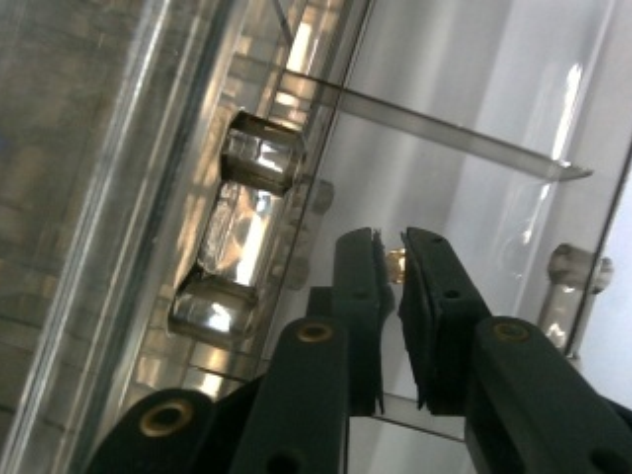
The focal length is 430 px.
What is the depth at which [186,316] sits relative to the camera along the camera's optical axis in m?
0.064

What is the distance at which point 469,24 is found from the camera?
14.4 cm

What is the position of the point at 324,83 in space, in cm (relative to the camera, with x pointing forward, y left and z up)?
(14.6, -0.3, 5.2)

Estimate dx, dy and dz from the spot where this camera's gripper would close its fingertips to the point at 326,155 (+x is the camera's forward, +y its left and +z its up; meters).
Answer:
(0.036, 0.015, 0.035)

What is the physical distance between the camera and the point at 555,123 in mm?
144

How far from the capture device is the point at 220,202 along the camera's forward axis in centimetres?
6.4

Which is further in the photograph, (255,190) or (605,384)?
(605,384)

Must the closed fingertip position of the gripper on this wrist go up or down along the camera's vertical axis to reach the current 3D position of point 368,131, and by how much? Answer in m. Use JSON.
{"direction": "up", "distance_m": 0.043}

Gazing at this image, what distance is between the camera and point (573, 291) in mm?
98

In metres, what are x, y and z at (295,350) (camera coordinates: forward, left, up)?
(0.066, 0.003, -0.017)

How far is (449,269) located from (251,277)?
0.043 metres

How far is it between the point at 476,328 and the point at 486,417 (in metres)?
0.014

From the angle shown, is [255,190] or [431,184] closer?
[255,190]

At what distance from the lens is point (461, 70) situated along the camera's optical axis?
145 millimetres

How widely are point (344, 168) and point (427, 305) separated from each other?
78 mm

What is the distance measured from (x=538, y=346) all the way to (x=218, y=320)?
0.049 m

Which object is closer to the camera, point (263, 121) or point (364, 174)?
point (263, 121)

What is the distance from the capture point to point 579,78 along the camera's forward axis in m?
0.143

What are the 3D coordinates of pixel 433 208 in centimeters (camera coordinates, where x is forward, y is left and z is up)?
(14.6, -4.1, 1.0)

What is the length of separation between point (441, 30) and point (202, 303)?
0.425 ft

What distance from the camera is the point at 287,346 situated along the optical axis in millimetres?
67

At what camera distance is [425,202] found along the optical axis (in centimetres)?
14.6

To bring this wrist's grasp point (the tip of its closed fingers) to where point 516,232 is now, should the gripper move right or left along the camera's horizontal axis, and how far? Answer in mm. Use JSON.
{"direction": "right", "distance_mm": 51}

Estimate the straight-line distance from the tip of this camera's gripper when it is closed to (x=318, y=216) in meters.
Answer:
0.042

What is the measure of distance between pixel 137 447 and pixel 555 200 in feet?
0.475
